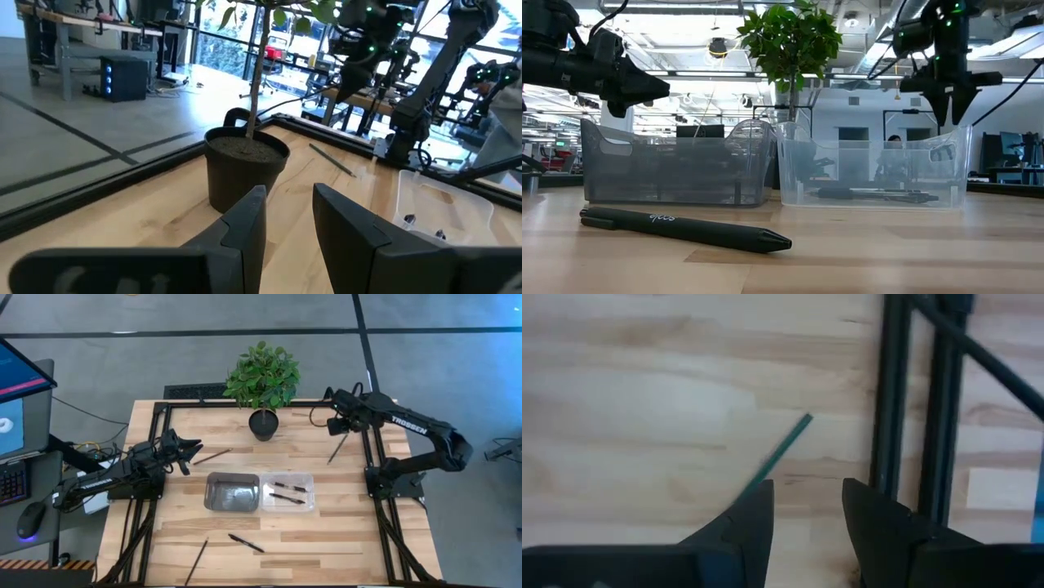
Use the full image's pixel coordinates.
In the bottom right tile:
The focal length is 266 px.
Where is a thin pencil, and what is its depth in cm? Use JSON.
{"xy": [783, 448], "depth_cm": 24.9}
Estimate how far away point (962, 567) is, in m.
0.045
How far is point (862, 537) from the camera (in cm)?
8.7
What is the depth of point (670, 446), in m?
0.236
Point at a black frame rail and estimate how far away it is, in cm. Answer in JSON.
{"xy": [893, 401], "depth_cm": 24.8}
